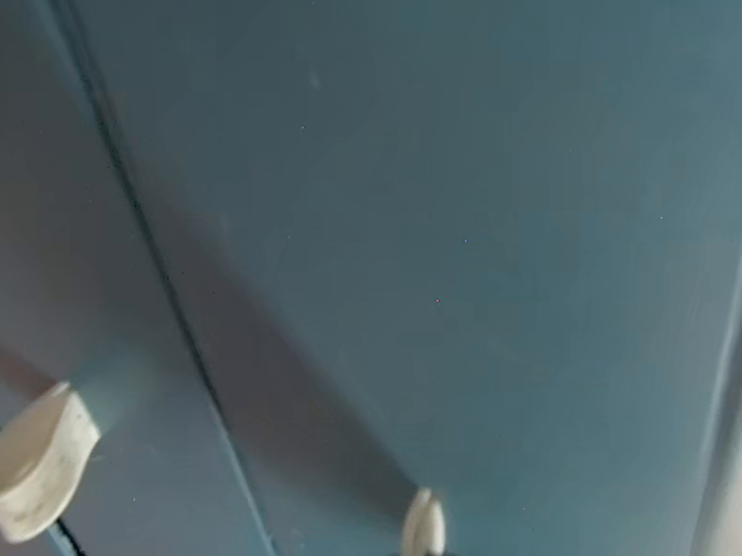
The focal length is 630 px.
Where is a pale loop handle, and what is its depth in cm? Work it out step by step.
Location: (36, 456)
Opposite edges: (3, 428), (72, 497)
Apparent size = √((72 − 3)² + (497 − 428)²) = 98 px
True size ≈ 1.8 cm
Distance from the camera = focal length × true size ÷ apparent size = 630 × 1.8 ÷ 98 = 11.6 cm
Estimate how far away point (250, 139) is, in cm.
6.9
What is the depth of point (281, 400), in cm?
9.9
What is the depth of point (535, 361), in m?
0.07
